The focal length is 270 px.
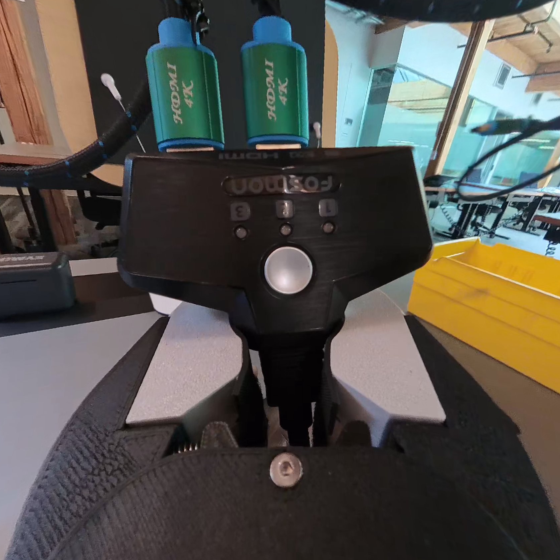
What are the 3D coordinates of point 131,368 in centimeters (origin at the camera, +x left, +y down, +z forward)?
(4.1, 2.4, 7.5)

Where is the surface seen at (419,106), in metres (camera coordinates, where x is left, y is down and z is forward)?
(-2.609, -3.209, 4.965)

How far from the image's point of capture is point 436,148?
13.407ft

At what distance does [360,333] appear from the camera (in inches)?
3.29

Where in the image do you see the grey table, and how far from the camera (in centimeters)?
(38,398), 21.6 centimeters

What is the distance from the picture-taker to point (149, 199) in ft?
0.259

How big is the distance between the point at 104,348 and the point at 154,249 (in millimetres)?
253

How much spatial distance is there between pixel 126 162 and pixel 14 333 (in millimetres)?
312

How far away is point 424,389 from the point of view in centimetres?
6.6

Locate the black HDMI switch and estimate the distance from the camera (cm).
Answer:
[277, 222], 8.0 cm

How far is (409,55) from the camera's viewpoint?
455.5 centimetres

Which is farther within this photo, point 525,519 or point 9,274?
point 9,274

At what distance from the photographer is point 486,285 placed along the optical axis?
30.8cm

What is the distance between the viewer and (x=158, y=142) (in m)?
0.086

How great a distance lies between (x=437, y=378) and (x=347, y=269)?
0.126 feet

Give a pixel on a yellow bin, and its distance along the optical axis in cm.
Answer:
(508, 312), 29.7 cm

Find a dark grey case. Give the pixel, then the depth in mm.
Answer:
(21, 282), 288 mm

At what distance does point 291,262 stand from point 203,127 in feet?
0.163

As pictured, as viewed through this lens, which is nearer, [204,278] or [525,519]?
[525,519]

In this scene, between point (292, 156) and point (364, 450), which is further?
point (292, 156)

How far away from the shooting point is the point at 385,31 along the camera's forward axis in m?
4.620
